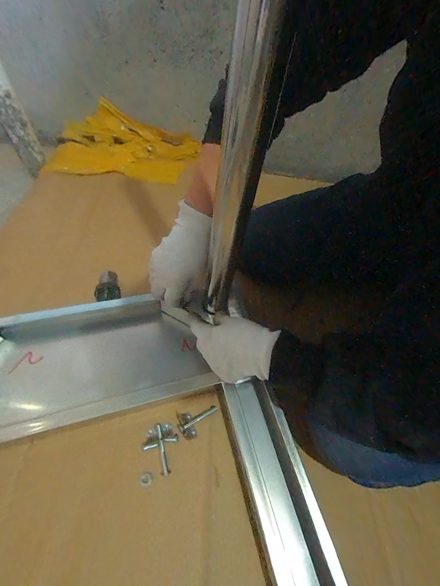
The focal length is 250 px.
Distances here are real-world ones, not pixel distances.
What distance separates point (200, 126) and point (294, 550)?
0.83 meters

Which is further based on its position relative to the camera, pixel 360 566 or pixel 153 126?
pixel 153 126

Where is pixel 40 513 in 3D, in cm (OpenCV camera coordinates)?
(-20.1, 24.7, 28.2)

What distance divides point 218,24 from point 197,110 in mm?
159

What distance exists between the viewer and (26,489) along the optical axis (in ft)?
0.95

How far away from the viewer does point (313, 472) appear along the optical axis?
1.409ft

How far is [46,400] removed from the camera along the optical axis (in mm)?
329

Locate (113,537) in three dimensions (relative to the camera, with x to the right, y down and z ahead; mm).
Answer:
(-116, 267, 274)

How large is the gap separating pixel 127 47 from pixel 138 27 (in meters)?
0.04

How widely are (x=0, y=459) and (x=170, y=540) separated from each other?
0.22 m

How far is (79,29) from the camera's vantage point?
1.762 ft

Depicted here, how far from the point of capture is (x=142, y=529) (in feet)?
0.92

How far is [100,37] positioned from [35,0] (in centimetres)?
12.1

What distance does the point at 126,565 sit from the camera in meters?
0.26

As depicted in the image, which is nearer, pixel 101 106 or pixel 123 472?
pixel 123 472

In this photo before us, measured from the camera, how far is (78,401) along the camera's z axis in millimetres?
332

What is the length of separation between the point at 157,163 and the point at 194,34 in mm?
274

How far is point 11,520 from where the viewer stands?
0.904ft

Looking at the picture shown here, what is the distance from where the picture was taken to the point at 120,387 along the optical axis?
0.35m

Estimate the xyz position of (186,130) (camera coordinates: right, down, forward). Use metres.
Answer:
(-0.088, -0.432, 0.666)

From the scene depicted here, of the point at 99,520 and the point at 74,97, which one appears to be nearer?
the point at 99,520
